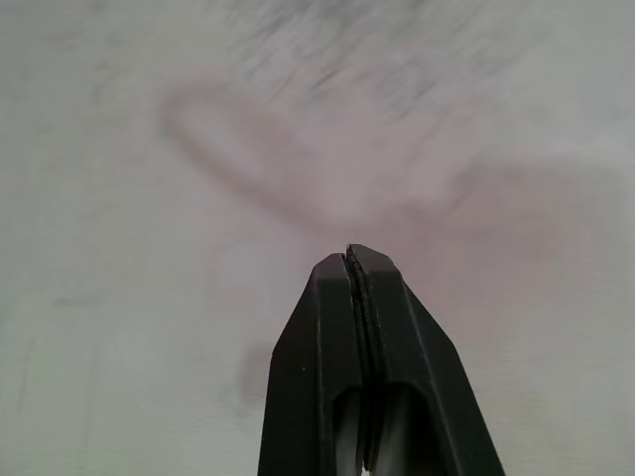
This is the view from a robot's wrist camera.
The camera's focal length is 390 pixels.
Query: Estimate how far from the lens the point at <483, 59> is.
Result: 14 centimeters
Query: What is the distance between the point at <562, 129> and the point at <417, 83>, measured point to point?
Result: 5 centimeters
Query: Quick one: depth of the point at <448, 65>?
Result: 14 centimeters
